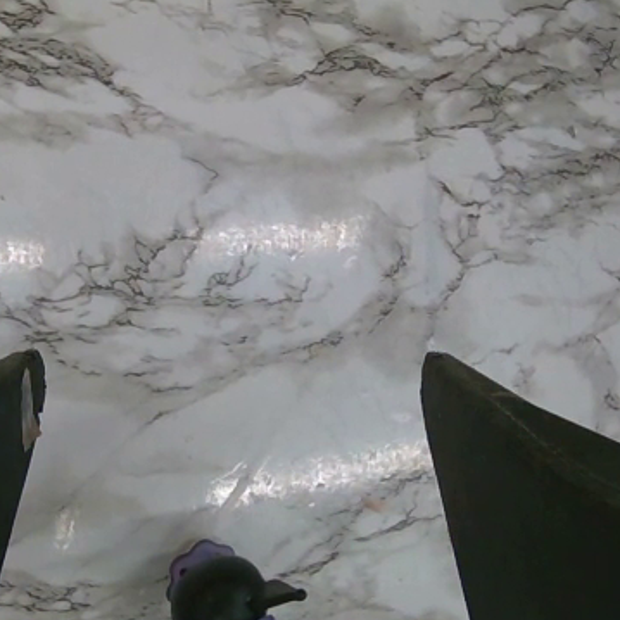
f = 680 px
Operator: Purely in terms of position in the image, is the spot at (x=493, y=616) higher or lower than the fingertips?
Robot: lower
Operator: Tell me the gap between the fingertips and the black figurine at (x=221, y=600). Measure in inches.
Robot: roughly 5.4 in
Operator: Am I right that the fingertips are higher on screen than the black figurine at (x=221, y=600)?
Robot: yes
